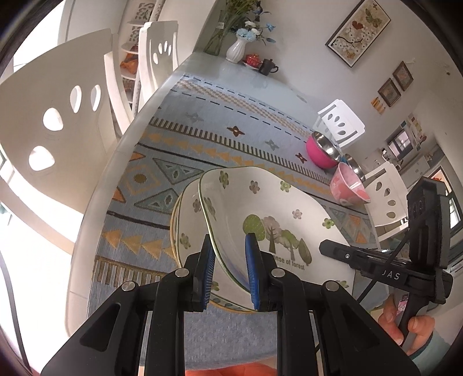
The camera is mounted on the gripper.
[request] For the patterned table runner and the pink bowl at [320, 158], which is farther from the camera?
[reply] The pink bowl
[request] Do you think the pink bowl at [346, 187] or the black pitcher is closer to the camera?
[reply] The pink bowl
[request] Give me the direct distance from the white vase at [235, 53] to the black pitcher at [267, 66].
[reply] 8.3 inches
